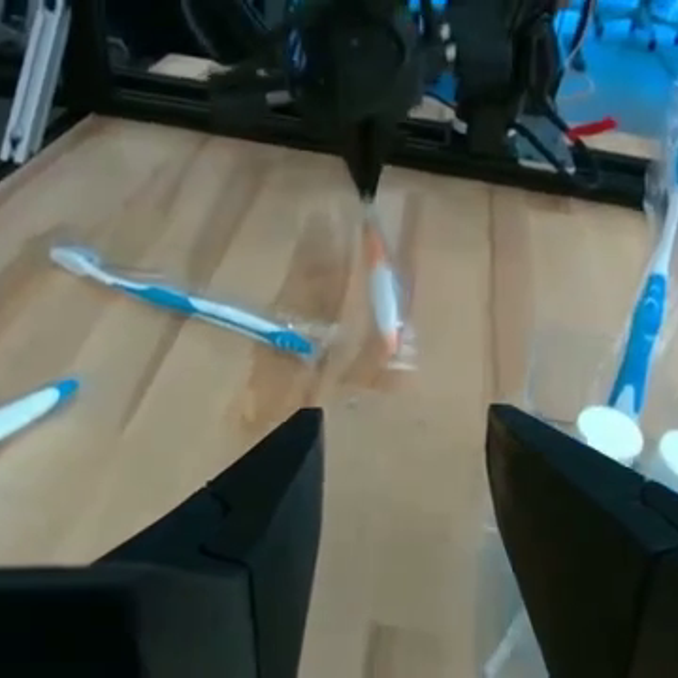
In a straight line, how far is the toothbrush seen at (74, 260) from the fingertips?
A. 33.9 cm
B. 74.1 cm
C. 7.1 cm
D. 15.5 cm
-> A
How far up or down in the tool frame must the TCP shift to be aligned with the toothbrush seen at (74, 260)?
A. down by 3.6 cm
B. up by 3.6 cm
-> A
